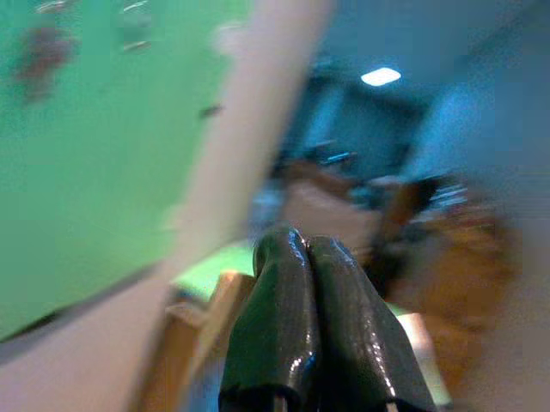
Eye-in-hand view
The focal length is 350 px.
- What is the depth value of pixel (353, 310)?
a) 1.3 in
b) 0.7 in
c) 0.4 in
d) 2.5 in
- d
- depth from camera for pixel (44, 102)
a) 5.3 in
b) 9.8 in
c) 2.9 in
d) 1.6 in
- b
- Can you estimate how far pixel (224, 182) is from pixel (353, 310)?
a) 31.4 in
b) 14.9 in
- a
- So how far away from us is pixel (204, 252) in this picture?
a) 36.3 in
b) 20.1 in
- a
- Give me the range from the camera to pixel (224, 182).
a) 33.2 in
b) 7.4 in
c) 20.1 in
d) 12.2 in
- a
- the camera and pixel (346, 304) less than 4.9 in apart?
a) Yes
b) No
- a
- Determine whether pixel (5, 69) is positioned at a distance of less than 20 in from the camera.
a) No
b) Yes
- b
